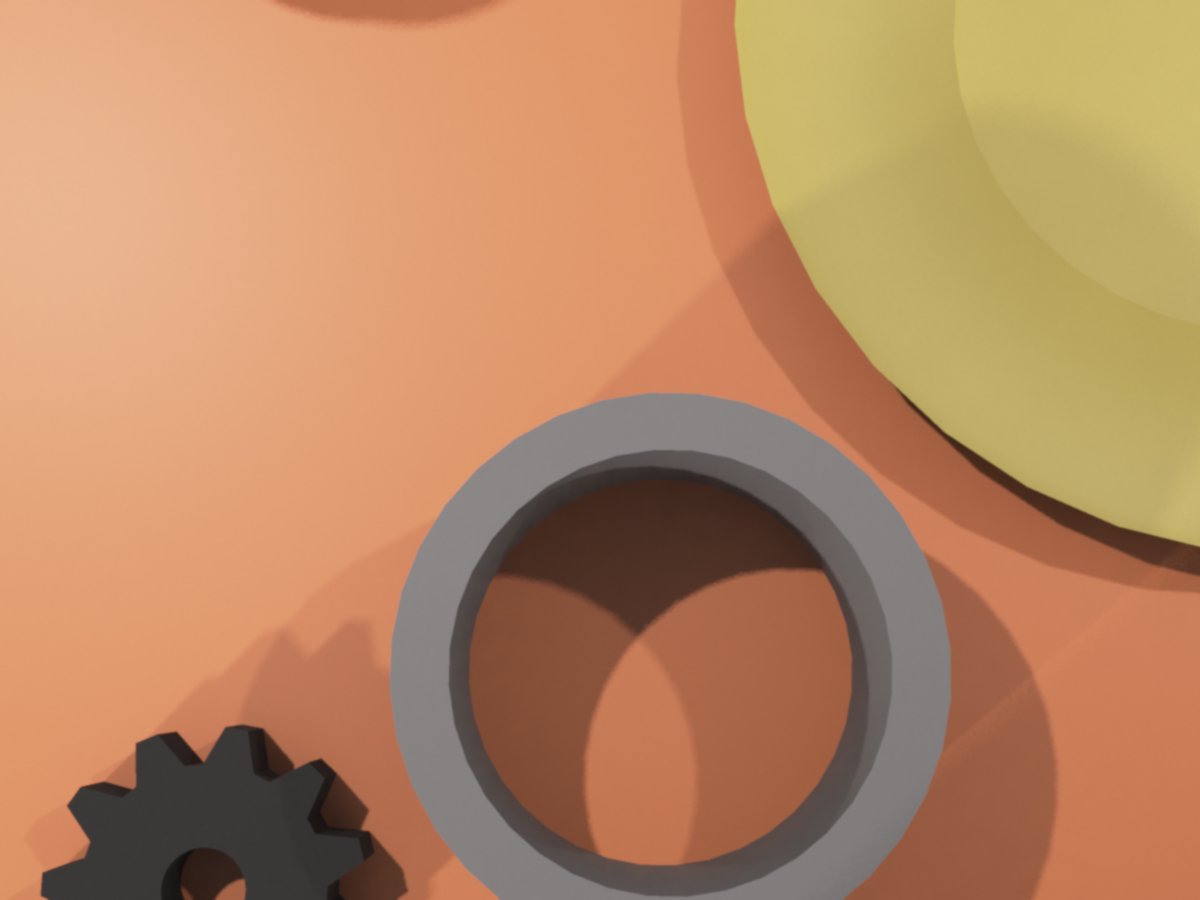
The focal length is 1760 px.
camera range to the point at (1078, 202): 356 millimeters
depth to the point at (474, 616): 343 millimeters
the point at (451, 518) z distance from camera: 304 millimeters
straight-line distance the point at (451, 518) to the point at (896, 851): 114 millimeters
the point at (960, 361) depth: 341 millimeters
